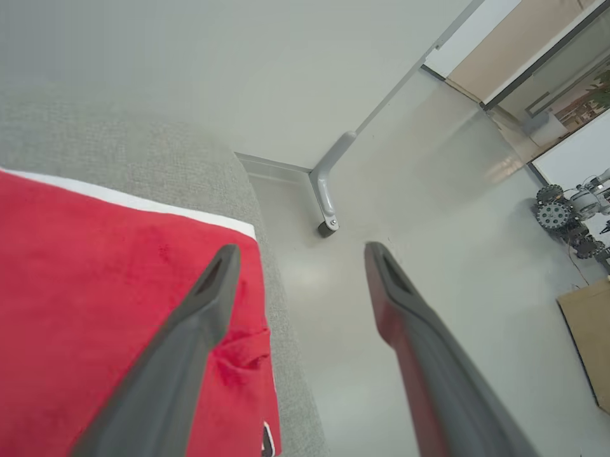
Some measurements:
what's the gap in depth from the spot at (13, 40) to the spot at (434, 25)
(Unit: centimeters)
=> 21.5 cm
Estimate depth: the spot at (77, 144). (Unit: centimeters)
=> 22.0 cm
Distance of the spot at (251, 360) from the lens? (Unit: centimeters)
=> 19.7 cm
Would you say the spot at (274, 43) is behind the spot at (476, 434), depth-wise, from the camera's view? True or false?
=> true
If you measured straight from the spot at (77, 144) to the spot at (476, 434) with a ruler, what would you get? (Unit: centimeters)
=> 27.7 cm
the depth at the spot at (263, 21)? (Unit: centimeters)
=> 55.4 cm
